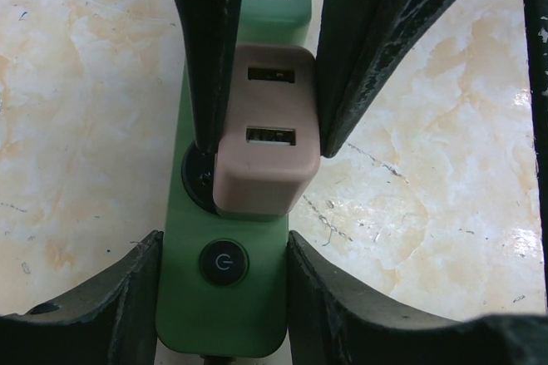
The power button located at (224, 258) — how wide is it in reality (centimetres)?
The power button located at (224, 258) has a width of 1.6 cm.
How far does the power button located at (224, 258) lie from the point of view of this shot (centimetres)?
The camera is separated from the power button located at (224, 258) by 12.4 cm.
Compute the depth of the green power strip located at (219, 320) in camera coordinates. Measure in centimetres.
The green power strip located at (219, 320) lies at roughly 12.0 cm from the camera.
